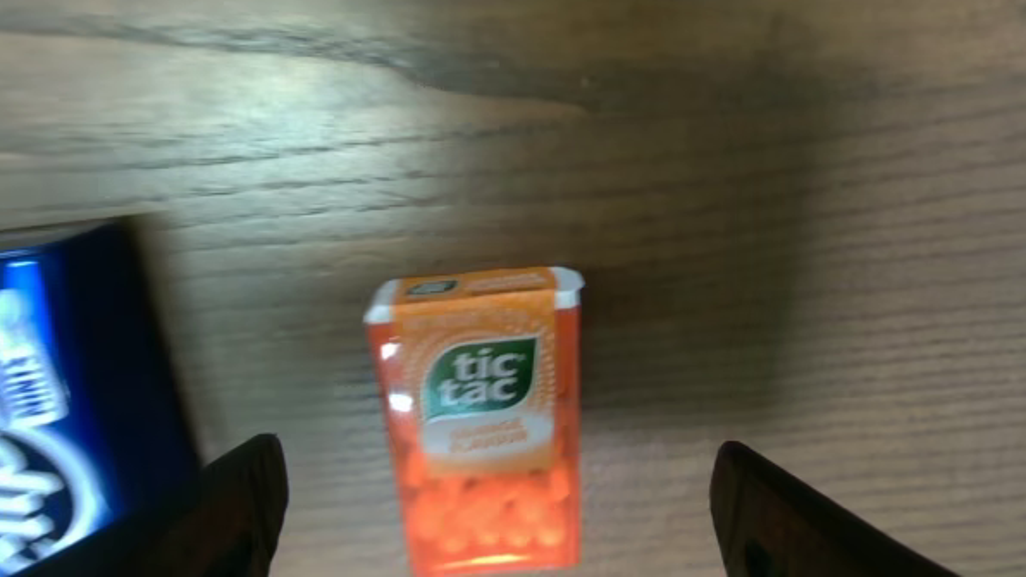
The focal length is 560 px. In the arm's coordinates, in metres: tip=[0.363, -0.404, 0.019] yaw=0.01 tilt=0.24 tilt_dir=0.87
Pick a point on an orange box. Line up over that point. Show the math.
Orange box: pixel (477, 412)
Spot straight below the gripper: (484, 450)
Gap right in the picture ≈ -0.002 m
Gap up in the picture ≈ 0.008 m
Picture right, in the arm's axes = (cos(yaw), sin(yaw)) = (cos(0.01), sin(0.01)) = (1.000, 0.010)
Picture up, in the arm's axes = (-sin(yaw), cos(yaw)) = (-0.010, 1.000)
Move = gap right × picture right + gap up × picture up = -0.002 × (1.000, 0.010) + 0.008 × (-0.010, 1.000) = (-0.002, 0.008) m
New position = tip + move = (0.363, -0.404) + (-0.002, 0.008) = (0.361, -0.396) m
Distance to move = √((-0.002)² + 0.008²) = 0.008 m
Lined up before the move (within 0.02 m)? 0.008 < 0.02, so yes
